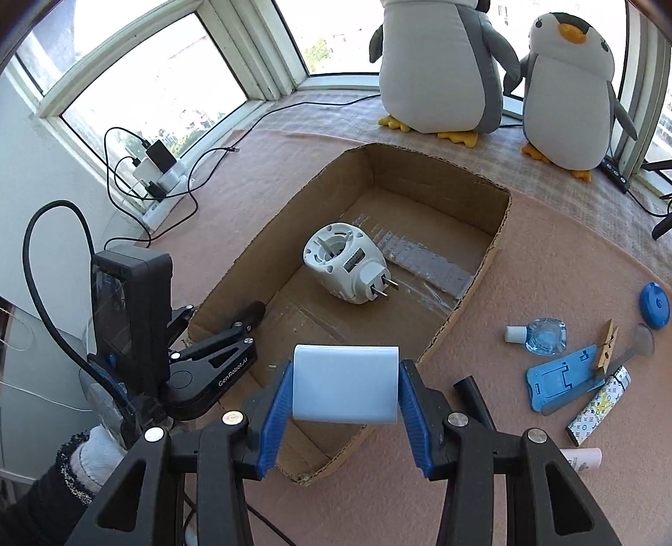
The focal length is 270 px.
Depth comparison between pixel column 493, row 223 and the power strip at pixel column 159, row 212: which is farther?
the power strip at pixel column 159, row 212
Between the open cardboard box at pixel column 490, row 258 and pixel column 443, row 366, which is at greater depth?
pixel column 443, row 366
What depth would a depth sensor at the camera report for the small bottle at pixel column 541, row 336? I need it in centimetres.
~16.7 centimetres
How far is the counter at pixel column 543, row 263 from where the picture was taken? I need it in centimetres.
~20.4 centimetres
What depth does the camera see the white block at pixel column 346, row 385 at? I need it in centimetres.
~10.6 centimetres
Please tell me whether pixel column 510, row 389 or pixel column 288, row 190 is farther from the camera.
pixel column 288, row 190
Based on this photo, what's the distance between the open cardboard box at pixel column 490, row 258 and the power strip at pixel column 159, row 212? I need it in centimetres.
~53.7 centimetres
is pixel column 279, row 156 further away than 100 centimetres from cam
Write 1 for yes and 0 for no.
0
